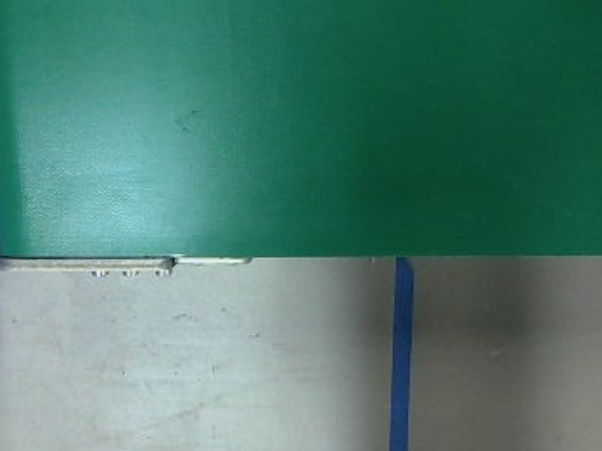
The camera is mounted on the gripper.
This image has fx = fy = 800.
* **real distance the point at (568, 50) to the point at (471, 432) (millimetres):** 215
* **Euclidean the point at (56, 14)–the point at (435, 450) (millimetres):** 294
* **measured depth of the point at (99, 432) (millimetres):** 446
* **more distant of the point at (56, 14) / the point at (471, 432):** point at (471, 432)
